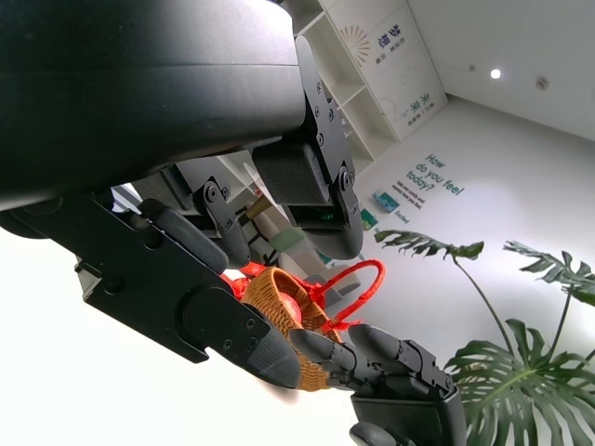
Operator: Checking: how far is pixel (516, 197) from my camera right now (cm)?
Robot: 294.7
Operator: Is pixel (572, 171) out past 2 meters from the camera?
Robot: Yes.
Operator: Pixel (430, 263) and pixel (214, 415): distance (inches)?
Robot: 114.5
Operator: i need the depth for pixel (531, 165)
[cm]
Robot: 302.2
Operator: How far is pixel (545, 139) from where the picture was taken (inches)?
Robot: 121.1
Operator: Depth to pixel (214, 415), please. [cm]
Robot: 35.2
